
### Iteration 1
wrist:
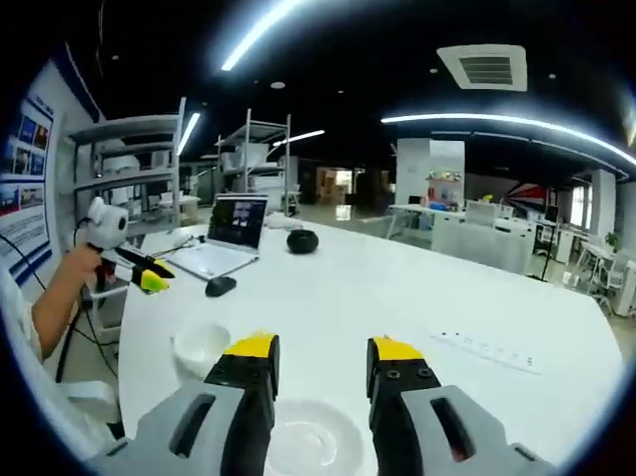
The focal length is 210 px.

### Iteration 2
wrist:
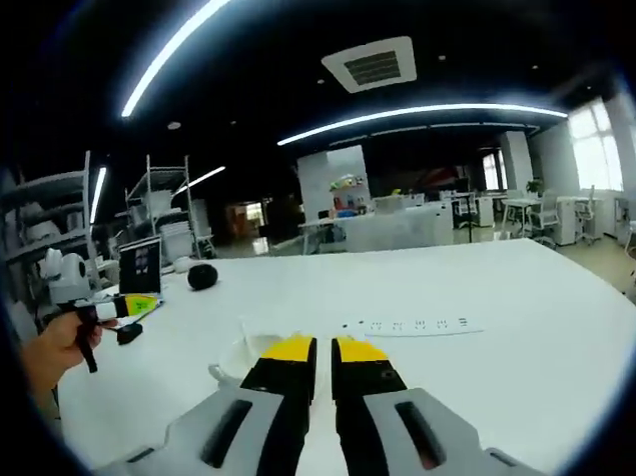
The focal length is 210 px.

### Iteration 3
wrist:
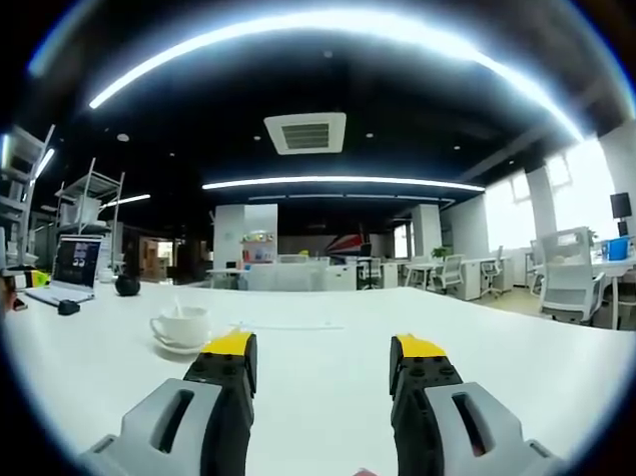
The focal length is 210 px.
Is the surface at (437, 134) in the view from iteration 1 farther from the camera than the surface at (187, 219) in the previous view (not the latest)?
yes
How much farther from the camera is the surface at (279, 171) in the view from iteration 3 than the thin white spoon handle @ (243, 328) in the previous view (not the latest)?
10.8 ft
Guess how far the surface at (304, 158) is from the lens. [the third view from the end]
approximately 17.8 ft
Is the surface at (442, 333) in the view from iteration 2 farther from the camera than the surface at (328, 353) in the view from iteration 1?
no
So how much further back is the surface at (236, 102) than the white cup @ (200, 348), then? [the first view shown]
approximately 9.0 ft
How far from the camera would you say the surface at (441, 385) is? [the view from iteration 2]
approximately 0.6 ft
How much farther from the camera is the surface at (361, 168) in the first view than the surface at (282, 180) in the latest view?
4.4 ft
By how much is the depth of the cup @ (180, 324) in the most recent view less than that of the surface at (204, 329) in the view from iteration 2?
0.5 ft
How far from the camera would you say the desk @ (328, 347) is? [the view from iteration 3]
approximately 1.2 ft
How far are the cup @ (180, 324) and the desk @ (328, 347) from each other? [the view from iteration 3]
approximately 0.9 ft
